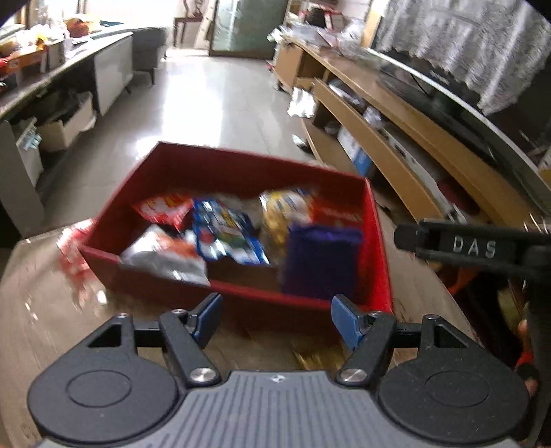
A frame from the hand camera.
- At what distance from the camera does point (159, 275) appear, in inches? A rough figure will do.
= 7
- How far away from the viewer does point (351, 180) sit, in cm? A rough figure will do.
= 30
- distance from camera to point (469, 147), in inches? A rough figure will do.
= 17
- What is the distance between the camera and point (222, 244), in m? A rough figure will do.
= 0.22
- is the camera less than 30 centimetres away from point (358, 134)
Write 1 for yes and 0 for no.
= 0
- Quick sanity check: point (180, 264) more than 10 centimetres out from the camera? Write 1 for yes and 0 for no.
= 1
